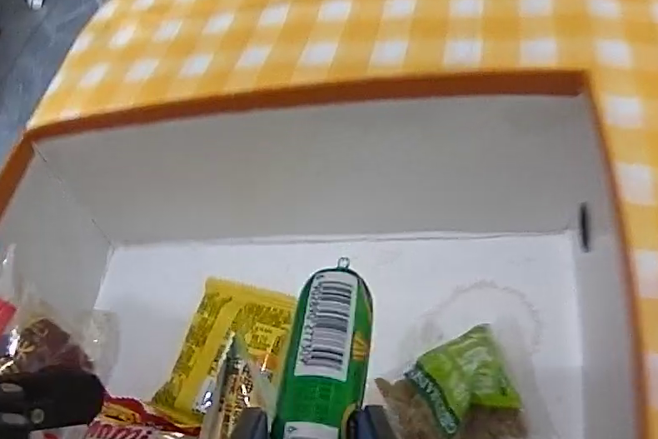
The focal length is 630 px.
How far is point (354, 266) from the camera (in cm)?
35.0
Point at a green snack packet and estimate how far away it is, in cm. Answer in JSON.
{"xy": [321, 387], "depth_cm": 13.8}
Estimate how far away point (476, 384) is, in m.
0.257
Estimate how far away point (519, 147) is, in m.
0.277
